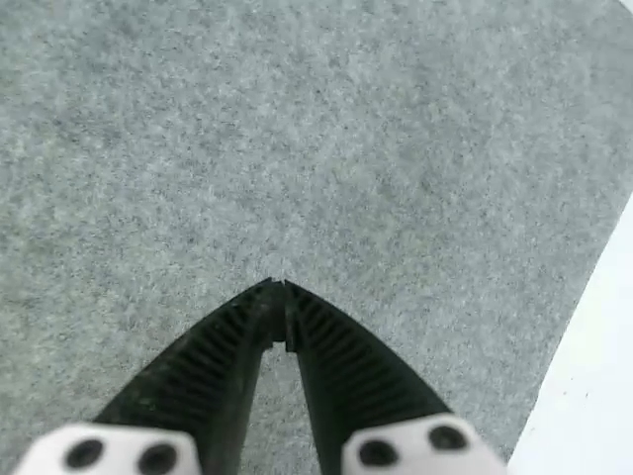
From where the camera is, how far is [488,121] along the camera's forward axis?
0.286 meters

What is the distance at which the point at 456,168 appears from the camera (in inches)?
11.05

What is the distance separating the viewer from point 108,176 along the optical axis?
0.200 m

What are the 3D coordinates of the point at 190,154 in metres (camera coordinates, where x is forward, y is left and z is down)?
(0.213, 0.057, -0.036)

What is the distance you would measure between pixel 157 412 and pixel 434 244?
0.228 metres

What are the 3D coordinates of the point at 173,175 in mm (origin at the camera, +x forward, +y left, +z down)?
(211, 64, -26)

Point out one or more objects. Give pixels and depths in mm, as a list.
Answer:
- pale floor strip [593, 376]: 323 mm

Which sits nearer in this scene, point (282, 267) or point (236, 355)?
point (236, 355)

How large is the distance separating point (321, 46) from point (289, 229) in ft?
0.315

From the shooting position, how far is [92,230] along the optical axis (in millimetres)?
201

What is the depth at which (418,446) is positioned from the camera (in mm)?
74

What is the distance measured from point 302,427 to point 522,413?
186 millimetres

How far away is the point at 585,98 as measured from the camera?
31.8 centimetres

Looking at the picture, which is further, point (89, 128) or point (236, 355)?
point (89, 128)

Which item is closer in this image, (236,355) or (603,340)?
(236,355)

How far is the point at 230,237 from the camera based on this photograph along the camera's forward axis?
0.228 meters

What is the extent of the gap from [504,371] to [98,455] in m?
0.316

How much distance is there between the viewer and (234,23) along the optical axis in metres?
0.212
